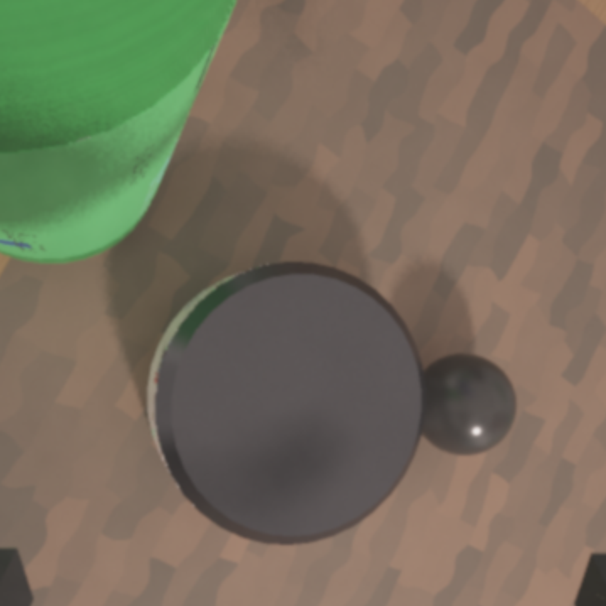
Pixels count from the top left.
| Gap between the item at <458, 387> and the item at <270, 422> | 4 mm |
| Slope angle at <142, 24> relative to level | 64 deg |
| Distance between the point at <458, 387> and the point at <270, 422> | 65 mm |
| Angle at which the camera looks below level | 71 deg |
